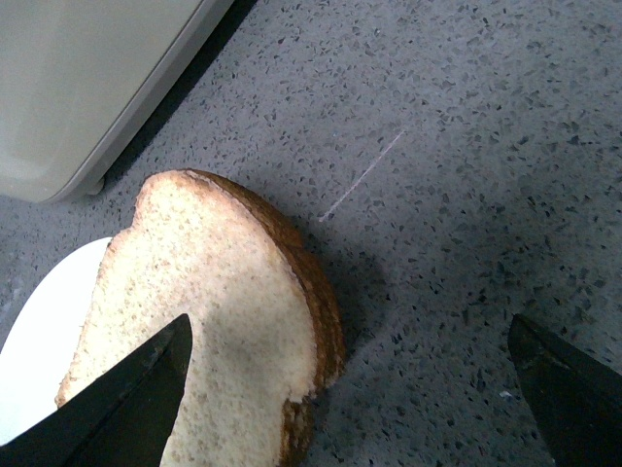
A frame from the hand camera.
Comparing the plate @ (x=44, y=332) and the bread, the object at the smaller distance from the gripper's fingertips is the bread.
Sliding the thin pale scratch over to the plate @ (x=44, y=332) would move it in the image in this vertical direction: down.
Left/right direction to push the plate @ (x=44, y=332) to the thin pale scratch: right.
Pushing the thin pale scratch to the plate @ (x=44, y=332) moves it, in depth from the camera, farther
